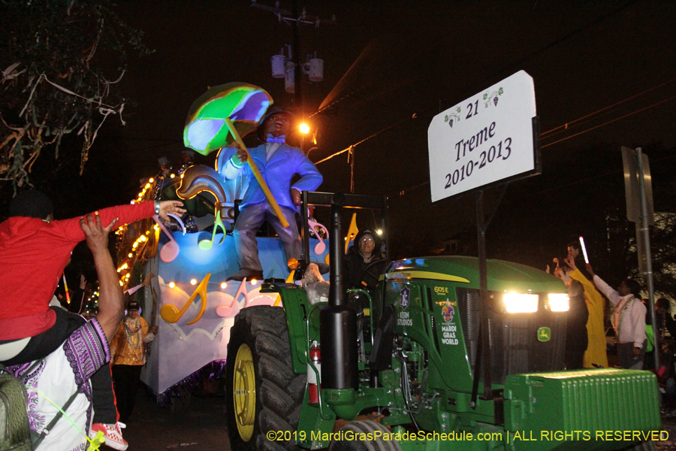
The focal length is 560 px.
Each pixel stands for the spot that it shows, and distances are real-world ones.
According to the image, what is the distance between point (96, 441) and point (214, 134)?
5.82 m

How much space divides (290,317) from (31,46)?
3484 mm

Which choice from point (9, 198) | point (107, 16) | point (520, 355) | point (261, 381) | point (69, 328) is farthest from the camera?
point (9, 198)

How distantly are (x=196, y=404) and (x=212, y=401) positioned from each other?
1.15 feet

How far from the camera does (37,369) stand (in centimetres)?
291

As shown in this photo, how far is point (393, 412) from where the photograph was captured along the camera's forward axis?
173 inches

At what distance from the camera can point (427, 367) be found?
4.27 meters

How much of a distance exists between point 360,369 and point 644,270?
10.4 feet

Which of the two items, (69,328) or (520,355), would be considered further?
(520,355)

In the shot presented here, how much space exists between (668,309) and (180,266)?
8425 mm

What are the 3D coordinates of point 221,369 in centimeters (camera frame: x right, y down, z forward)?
(-175, 217, 848)

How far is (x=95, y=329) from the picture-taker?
3043 millimetres

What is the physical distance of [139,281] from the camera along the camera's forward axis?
9.68 m

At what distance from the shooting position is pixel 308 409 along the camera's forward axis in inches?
184

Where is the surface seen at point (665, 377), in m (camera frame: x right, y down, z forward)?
(4.47, 2.07, 7.66)

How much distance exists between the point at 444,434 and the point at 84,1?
5190 mm

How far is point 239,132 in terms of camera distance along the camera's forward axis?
859 centimetres

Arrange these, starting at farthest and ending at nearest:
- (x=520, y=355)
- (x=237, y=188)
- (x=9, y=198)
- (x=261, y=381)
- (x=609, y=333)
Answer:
(x=609, y=333) → (x=9, y=198) → (x=237, y=188) → (x=261, y=381) → (x=520, y=355)

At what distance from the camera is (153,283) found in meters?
8.33

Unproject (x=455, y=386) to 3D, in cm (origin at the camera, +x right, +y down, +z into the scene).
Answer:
(83, 114, 397)

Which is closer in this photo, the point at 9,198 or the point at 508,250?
the point at 9,198

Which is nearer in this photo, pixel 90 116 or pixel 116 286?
pixel 116 286

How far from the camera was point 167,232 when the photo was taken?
25.9 ft
